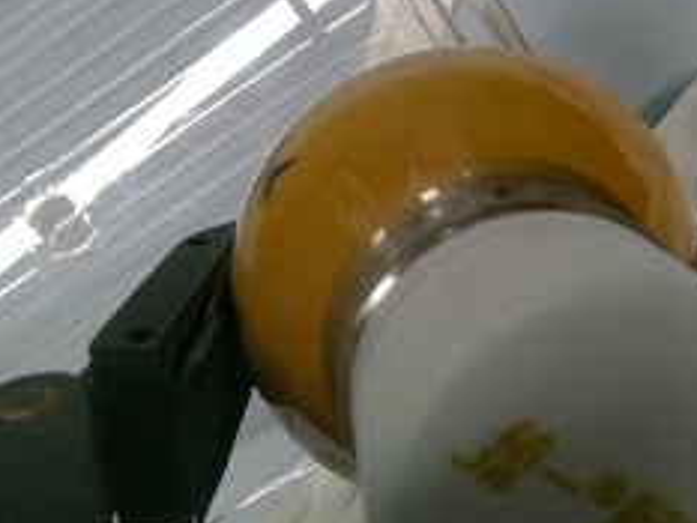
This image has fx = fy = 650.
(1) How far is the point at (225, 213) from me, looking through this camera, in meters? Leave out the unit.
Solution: 0.204
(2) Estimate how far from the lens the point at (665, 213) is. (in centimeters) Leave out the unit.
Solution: 7.9
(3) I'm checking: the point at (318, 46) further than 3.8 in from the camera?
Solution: Yes.
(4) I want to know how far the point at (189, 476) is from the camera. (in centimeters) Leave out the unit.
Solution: 7.6
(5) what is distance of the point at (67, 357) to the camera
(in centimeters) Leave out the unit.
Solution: 21.5
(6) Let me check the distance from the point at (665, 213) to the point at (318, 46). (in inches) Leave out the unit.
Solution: 5.4
